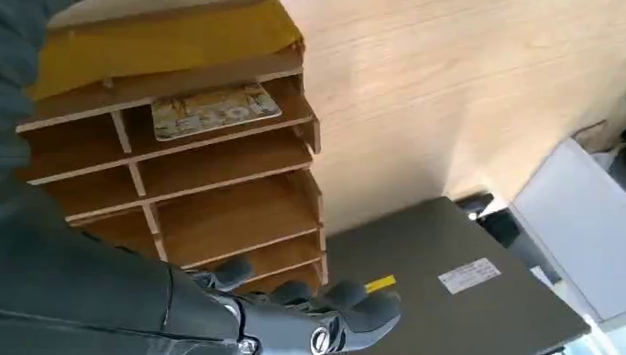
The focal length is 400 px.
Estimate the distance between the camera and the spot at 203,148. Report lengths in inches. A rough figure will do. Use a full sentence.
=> The spot at 203,148 lies at roughly 10 inches from the camera.
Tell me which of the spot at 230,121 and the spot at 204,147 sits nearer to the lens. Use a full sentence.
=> Weighing the spot at 230,121 against the spot at 204,147 for camera distance, the nearer is the spot at 230,121.
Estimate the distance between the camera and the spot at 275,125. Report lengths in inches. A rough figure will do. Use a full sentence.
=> Relative to the camera, the spot at 275,125 sits at a depth of 9 inches.
